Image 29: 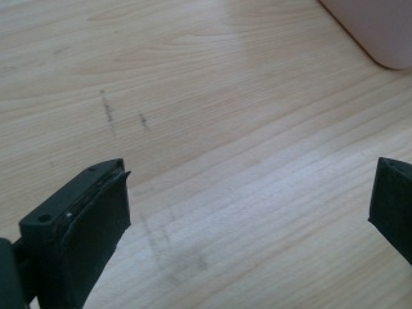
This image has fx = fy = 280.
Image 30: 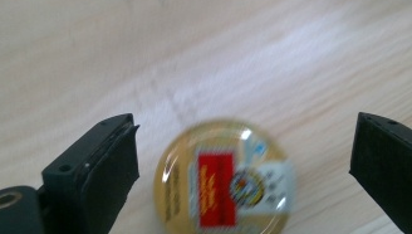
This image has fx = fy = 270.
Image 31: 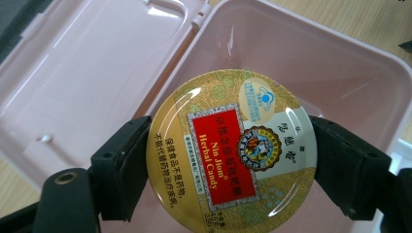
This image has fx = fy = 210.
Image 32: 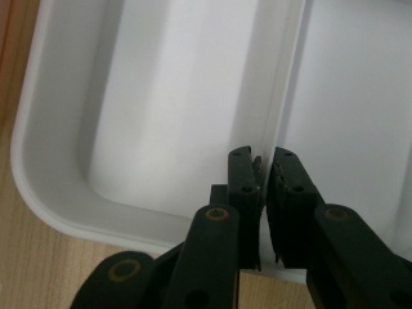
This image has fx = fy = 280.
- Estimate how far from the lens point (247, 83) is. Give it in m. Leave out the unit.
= 0.130
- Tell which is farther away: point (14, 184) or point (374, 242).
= point (14, 184)
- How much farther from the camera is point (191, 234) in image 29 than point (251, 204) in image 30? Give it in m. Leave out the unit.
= 0.026
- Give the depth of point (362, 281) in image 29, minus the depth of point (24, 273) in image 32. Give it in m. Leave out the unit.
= 0.021
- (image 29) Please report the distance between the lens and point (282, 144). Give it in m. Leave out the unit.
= 0.179
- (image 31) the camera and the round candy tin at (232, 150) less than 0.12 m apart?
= yep
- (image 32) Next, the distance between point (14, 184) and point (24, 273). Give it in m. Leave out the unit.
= 0.037
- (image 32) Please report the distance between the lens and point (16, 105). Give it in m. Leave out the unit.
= 0.120
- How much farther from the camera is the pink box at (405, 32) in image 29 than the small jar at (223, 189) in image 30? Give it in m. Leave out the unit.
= 0.050
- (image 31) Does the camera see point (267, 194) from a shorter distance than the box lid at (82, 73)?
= yep
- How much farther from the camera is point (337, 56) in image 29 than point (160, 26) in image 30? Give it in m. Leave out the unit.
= 0.043
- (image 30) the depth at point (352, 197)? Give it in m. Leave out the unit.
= 0.152
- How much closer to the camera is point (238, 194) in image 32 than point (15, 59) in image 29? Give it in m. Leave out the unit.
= 0.140
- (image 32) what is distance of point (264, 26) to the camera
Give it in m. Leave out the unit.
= 0.127
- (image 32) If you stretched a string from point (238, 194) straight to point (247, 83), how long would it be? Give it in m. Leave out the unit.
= 0.070
